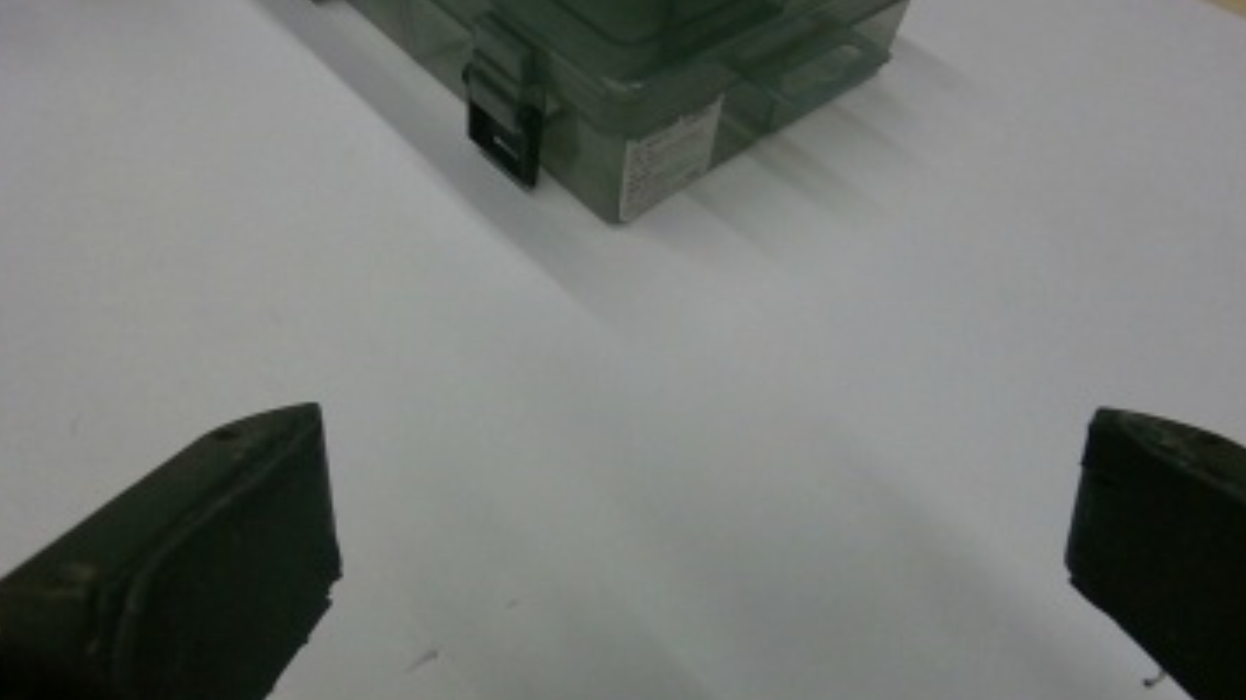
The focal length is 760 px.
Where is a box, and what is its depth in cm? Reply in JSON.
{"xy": [624, 68], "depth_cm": 17.5}
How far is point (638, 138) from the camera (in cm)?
18.3
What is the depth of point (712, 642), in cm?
15.1
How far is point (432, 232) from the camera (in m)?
0.204
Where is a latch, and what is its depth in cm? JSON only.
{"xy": [505, 92], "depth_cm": 19.3}
